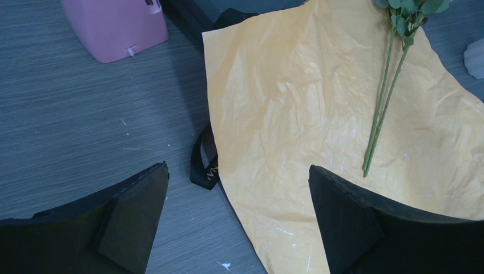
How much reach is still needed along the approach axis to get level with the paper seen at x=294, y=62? 24.8 centimeters along the approach axis.
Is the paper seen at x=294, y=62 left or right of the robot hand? Going by the photo, right.
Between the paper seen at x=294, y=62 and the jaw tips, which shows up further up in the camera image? In the camera image, the paper seen at x=294, y=62 appears further up.
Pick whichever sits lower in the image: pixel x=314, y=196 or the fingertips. In the image, pixel x=314, y=196 appears lower than the fingertips.
